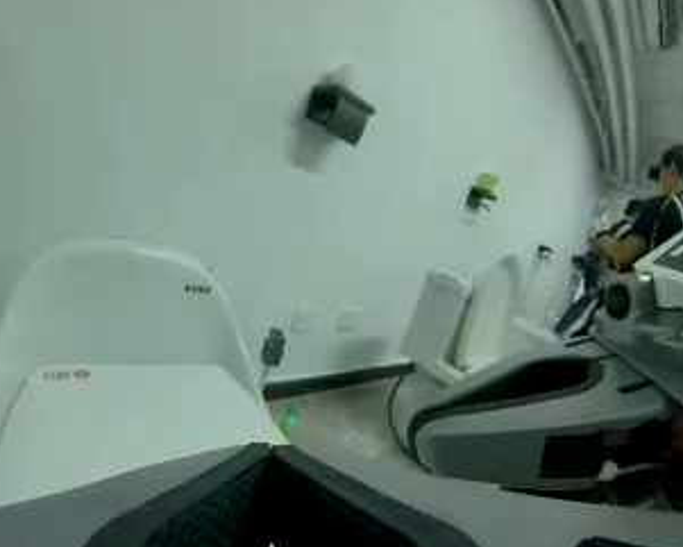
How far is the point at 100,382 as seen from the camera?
14.99 inches

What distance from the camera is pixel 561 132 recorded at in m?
2.554

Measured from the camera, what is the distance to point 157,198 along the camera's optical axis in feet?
2.428

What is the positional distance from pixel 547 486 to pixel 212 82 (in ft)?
2.987

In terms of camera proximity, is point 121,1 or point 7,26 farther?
point 121,1

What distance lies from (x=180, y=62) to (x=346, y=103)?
1.482 feet

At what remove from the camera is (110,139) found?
617 millimetres

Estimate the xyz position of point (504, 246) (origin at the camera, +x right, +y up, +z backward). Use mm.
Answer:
(1126, 185, -2349)

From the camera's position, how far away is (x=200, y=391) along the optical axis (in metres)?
0.475

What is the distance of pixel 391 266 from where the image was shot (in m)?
1.496

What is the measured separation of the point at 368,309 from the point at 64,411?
1262mm

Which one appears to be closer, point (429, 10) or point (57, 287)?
point (57, 287)

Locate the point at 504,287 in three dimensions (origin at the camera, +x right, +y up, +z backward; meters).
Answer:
(0.626, -0.050, -1.308)

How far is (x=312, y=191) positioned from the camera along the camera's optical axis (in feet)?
3.476

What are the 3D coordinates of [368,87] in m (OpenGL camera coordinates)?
(0.095, 0.541, -0.952)

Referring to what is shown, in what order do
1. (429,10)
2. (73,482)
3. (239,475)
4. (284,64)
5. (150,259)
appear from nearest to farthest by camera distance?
1. (239,475)
2. (73,482)
3. (150,259)
4. (284,64)
5. (429,10)

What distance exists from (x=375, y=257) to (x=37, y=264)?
1.175m

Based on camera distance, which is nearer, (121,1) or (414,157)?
(121,1)

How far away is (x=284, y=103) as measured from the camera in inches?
35.09

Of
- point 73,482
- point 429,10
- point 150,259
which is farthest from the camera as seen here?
point 429,10

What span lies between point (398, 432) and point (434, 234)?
896mm

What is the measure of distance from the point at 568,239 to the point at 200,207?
13.563 feet

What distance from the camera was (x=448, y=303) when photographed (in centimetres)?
118.7
